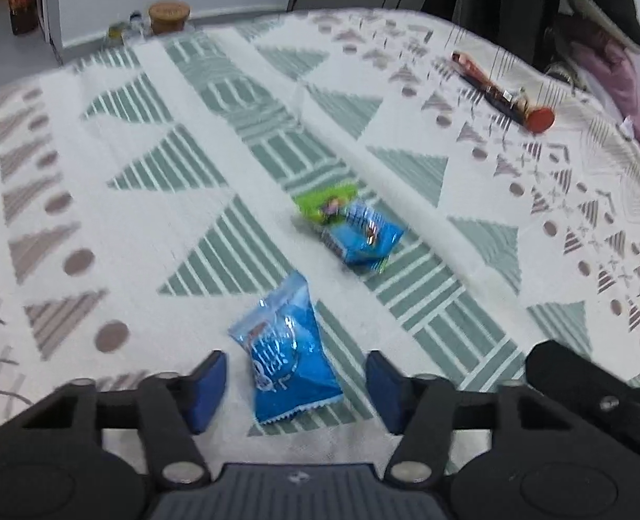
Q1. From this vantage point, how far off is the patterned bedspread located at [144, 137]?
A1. about 9.7 inches

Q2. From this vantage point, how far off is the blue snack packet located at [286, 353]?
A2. about 6.2 inches

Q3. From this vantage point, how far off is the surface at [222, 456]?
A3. about 5.8 inches

